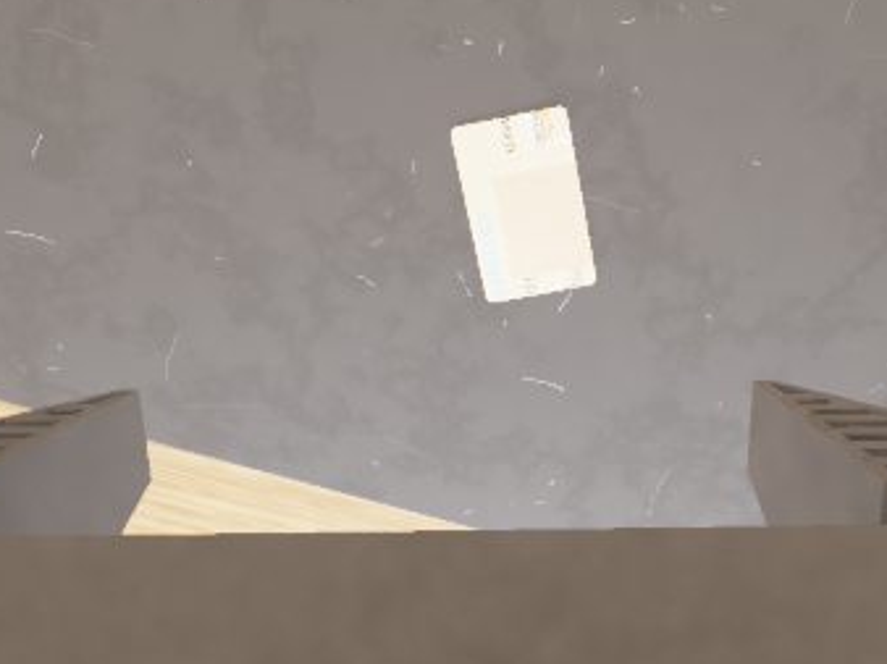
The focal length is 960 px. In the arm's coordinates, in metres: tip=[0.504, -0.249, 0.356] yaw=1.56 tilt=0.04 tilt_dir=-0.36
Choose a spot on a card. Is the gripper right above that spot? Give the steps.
Card: at (523, 203)
Going straight down, the gripper lands at: (494, 162)
Gap right in the picture ≈ 0.013 m
Gap up in the picture ≈ -0.020 m
Picture right, in the arm's axes = (cos(yaw), sin(yaw)) = (cos(1.56), sin(1.56)) = (0.011, 1.000)
Picture up, in the arm's axes = (-sin(yaw), cos(yaw)) = (-1.000, 0.011)
Move = gap right · picture right + gap up · picture up = 0.013 · (0.011, 1.000) + (-0.020) · (-1.000, 0.011) = (0.020, 0.013) m
Target = tip + move = (0.504, -0.249) + (0.020, 0.013) = (0.524, -0.236) m
Length of the move = √(0.020² + 0.013²) = 0.024 m
Lined up (within 0.02 m)? 0.024 ≥ 0.02, so no
